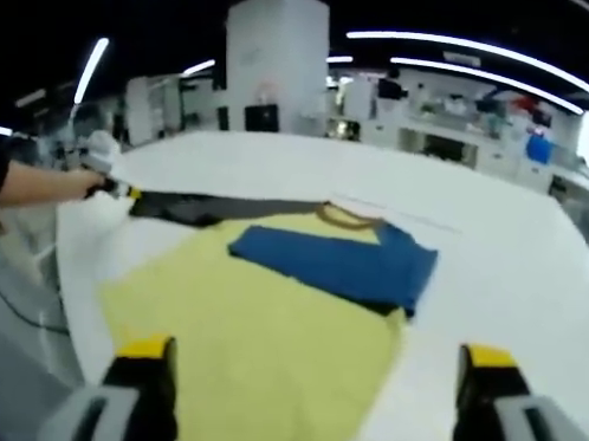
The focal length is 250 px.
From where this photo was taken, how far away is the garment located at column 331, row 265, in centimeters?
33.2 centimeters
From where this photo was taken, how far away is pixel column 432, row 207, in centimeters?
50.1 centimeters
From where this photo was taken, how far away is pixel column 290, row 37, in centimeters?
238.8 centimeters
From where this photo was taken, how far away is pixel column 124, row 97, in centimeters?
413.1 centimeters
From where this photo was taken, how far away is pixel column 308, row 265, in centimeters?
33.4 centimeters
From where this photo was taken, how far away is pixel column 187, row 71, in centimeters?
476.5 centimeters
